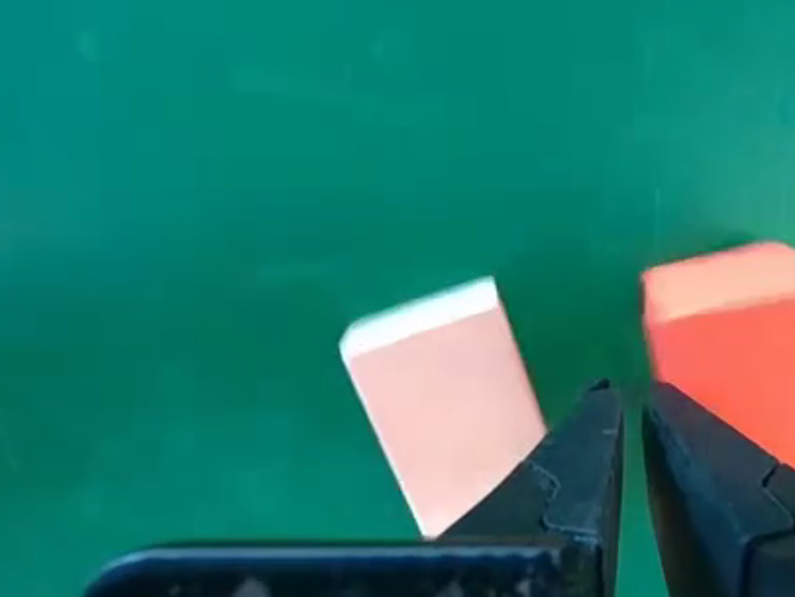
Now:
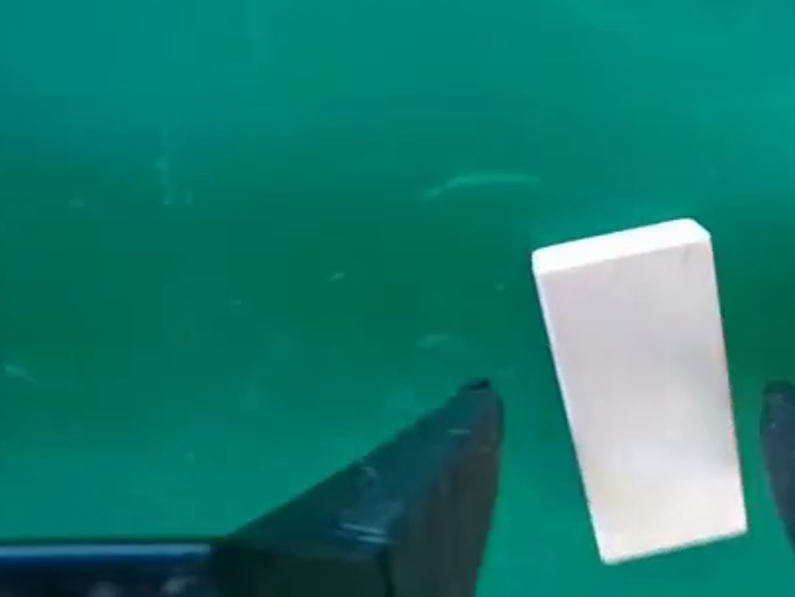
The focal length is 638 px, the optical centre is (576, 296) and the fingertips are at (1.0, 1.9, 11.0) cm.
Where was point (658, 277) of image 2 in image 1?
[452, 345]
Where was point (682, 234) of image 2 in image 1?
[472, 304]
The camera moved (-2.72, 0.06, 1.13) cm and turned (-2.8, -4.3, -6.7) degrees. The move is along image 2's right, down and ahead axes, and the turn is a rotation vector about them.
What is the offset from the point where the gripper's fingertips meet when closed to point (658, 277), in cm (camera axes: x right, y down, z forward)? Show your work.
Match in image 1: (452, 345)
Lens distortion: small
Corrected for the turn = (452, 345) rotated by (2.8, 4.3, 6.7) degrees = (498, 302)
Shift in x = 498 - 658 = -160 px
Pixels from centre = 498 - 576 = -78 px
Depth = (focal length * move right - pixels from centre * move ahead) / shift = (638 * (-2.72) - (-78) * 1.13) / (-160) = (-1735.36 - (-88.14)) / (-160) = -1647.22 / (-160) = 10.3 cm
Right of the camera = (x - centre x) * depth / focal length = (658 - 576) * 10.3 / 638 = 1.3 cm
Down from the camera = (y - centre y) * depth / focal length = (277 - 296) * 10.3 / 638 = -0.3 cm
From the fingertips = (right, down, depth) - fingertips = (1.3, -0.3, 10.3) - (1.0, 1.9, 11.0) = (0.3, -2.2, -0.7) cm
Would closing now pinch that exact spot? no
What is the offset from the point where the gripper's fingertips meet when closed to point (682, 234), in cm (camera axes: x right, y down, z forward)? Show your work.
Match in image 1: (472, 304)
Lens distortion: small
Corrected for the turn = (472, 304) rotated by (2.8, 4.3, 6.7) degrees = (522, 264)
Shift in x = 522 - 682 = -160 px
Pixels from centre = 522 - 576 = -54 px
Depth = (focal length * move right - pixels from centre * move ahead) / shift = (638 * (-2.72) - (-54) * 1.13) / (-160) = (-1735.36 - (-61.02)) / (-160) = -1674.34 / (-160) = 10.5 cm
Right of the camera = (x - centre x) * depth / focal length = (682 - 576) * 10.5 / 638 = 1.7 cm
Down from the camera = (y - centre y) * depth / focal length = (234 - 296) * 10.5 / 638 = -1.0 cm
From the fingertips = (right, down, depth) - fingertips = (1.7, -1.0, 10.5) - (1.0, 1.9, 11.0) = (0.7, -2.9, -0.5) cm
Would closing now pinch that exact spot? no
